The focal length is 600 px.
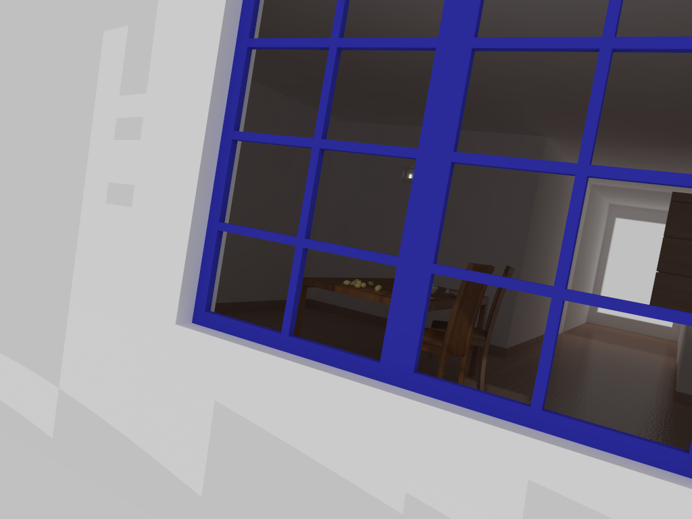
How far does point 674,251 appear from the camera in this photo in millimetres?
5650

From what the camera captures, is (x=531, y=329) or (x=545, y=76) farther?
(x=531, y=329)

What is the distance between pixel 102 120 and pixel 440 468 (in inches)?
72.8

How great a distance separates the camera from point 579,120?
562cm

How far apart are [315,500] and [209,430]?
0.46 meters

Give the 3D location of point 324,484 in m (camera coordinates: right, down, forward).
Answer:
(-0.07, 0.70, 1.86)

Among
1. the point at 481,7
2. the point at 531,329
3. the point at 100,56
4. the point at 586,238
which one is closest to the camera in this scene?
the point at 481,7

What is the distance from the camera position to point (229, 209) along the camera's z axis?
233 cm

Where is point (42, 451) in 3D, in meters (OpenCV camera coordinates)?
(-1.29, 0.81, 2.54)

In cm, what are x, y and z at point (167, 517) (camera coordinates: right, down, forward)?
(-65, 94, 217)

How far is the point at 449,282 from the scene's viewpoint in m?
7.11

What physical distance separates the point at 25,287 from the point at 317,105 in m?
5.01

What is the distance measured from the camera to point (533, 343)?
799cm

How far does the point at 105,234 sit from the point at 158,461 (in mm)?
905

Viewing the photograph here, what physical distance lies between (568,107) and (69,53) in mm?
4112

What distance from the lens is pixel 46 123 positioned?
2595mm

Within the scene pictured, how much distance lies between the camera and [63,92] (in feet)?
8.35

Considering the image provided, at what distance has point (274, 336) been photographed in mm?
2066

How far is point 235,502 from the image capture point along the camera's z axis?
2025 mm

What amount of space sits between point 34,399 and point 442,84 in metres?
2.13

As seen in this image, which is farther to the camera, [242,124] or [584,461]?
[242,124]

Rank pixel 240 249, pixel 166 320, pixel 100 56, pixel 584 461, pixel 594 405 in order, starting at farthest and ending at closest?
pixel 240 249, pixel 594 405, pixel 100 56, pixel 166 320, pixel 584 461

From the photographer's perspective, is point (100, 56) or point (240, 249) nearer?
point (100, 56)
